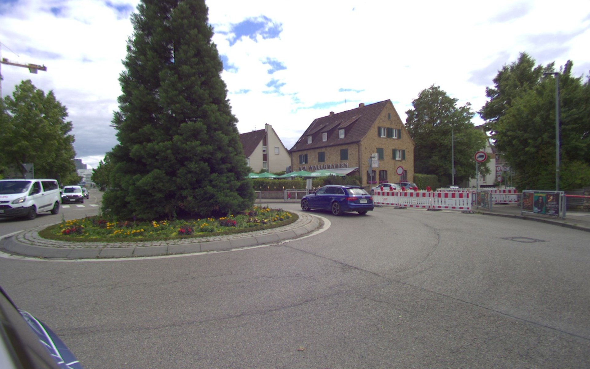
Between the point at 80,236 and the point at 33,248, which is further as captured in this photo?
the point at 80,236

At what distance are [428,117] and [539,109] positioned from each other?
3563cm

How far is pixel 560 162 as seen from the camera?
1376 cm

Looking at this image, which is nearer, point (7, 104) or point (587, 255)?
point (587, 255)

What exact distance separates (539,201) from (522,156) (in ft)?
14.5

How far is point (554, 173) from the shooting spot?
1421 cm

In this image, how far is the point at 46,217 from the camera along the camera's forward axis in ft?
53.8

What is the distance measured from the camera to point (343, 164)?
4019 centimetres

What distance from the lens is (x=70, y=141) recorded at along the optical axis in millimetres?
32006

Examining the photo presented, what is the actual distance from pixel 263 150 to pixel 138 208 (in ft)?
154

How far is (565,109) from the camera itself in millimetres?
14545

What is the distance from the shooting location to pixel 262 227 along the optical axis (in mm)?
9656

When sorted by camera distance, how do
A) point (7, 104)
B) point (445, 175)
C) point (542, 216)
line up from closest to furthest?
point (542, 216), point (7, 104), point (445, 175)

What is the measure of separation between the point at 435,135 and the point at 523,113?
115 ft

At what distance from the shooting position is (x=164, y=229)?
30.3 ft

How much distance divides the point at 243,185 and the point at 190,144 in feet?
9.43

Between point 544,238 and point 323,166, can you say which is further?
point 323,166

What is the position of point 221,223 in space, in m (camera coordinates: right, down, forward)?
(-2.21, 1.23, 9.73)

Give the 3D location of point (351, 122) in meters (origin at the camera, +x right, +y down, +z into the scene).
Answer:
(8.31, -8.12, 41.96)

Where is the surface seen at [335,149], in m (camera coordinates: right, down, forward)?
(6.09, -4.42, 41.24)

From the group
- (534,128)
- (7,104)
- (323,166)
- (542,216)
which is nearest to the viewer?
(542,216)

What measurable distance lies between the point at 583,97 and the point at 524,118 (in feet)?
7.68

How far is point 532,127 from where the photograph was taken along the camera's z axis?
601 inches
